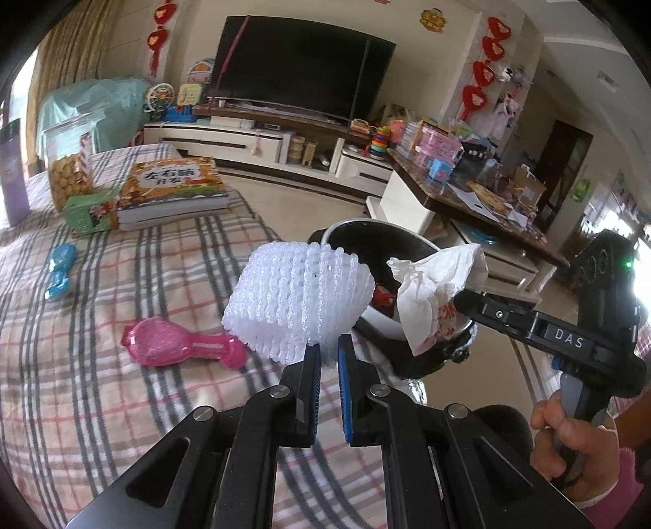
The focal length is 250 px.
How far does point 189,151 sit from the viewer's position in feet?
4.593

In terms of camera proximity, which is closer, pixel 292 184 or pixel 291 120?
pixel 291 120

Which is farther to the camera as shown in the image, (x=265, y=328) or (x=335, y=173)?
(x=335, y=173)

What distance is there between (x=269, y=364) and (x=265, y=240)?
145 mm

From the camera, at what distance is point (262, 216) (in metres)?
1.253

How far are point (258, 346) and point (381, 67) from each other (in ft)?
6.026

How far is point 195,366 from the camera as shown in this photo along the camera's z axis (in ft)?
0.525

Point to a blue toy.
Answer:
(60, 269)

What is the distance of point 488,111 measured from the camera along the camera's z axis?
1.365 metres

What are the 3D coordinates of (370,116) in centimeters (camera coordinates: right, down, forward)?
(28.1, -113.2, 145.3)

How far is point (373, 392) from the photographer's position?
77 millimetres

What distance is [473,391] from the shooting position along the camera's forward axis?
2.651 feet

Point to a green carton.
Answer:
(92, 214)

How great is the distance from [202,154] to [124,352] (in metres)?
1.741

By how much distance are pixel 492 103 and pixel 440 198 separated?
1.521m

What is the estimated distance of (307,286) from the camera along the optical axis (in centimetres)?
11.1

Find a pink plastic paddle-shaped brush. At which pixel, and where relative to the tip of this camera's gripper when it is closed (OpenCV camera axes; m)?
[179,348], offset (-0.109, 0.015, 0.025)

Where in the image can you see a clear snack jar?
(69, 163)

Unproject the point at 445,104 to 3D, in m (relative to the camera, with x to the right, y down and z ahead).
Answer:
(0.900, -1.366, 1.445)

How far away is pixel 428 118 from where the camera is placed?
157.5 centimetres

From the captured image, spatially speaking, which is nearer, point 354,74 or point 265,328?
point 265,328

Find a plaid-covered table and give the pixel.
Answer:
(81, 387)
